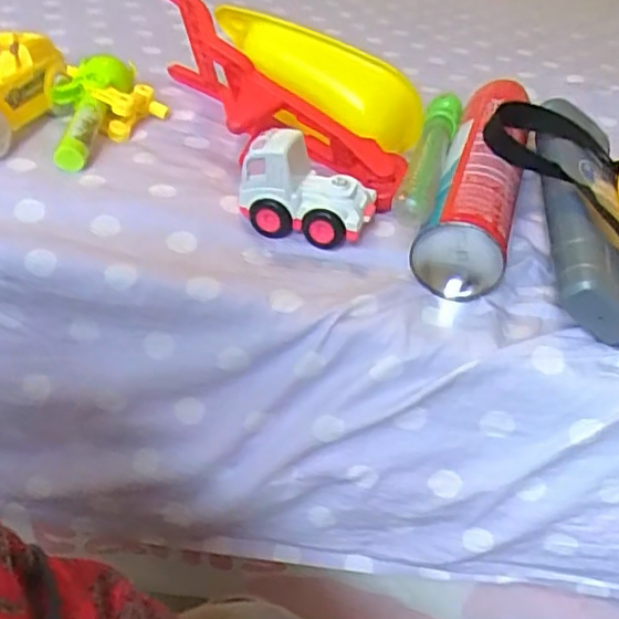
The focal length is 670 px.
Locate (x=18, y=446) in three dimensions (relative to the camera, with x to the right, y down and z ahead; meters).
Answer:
(-0.224, 0.105, 0.513)

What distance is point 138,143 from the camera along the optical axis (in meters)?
0.577

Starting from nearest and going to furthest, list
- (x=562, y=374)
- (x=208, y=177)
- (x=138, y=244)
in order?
(x=562, y=374)
(x=138, y=244)
(x=208, y=177)

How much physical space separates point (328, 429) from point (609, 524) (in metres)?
0.204

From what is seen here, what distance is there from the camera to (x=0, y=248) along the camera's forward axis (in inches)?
18.37

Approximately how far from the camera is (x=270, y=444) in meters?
0.472

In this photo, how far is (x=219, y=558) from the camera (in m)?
0.550

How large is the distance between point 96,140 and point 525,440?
0.424m

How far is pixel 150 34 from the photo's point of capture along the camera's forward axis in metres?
0.781

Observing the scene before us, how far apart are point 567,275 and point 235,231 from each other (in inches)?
9.38

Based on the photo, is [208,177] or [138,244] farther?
[208,177]

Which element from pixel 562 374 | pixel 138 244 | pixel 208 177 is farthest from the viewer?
pixel 208 177

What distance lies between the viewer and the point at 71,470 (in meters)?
0.511

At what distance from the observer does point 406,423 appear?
45.8cm

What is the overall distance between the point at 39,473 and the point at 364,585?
272 millimetres

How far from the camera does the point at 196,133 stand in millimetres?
602

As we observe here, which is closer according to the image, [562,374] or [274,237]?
[562,374]

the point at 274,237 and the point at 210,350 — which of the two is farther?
the point at 274,237

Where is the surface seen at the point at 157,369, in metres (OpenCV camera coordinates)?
(-0.108, 0.043, 0.474)

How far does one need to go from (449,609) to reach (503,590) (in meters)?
0.049

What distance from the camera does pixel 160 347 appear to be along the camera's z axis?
0.466 m

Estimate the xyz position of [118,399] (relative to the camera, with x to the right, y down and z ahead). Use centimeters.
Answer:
(-13.8, 6.5, 48.5)

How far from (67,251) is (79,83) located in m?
0.199
